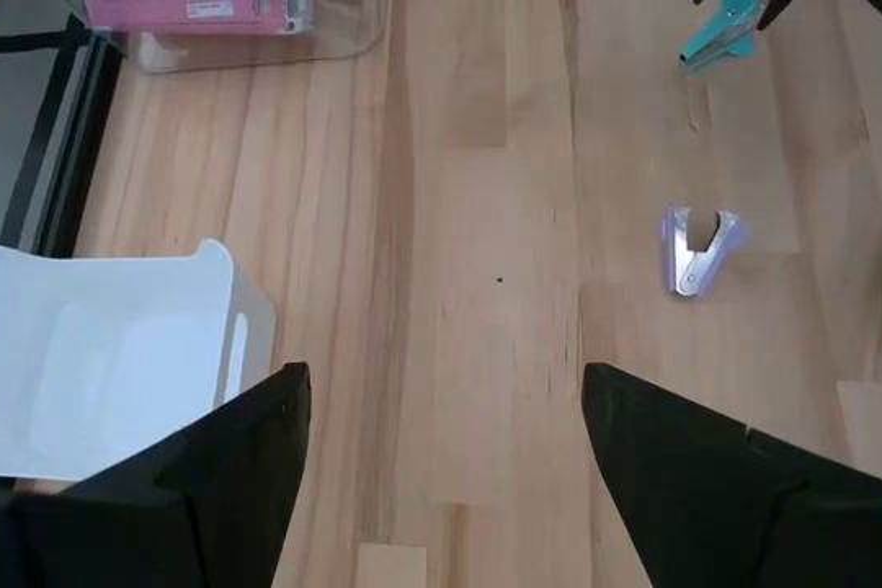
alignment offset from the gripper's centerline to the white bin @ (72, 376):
25 centimeters to the left and 13 centimeters down
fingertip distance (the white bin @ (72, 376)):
37 centimeters
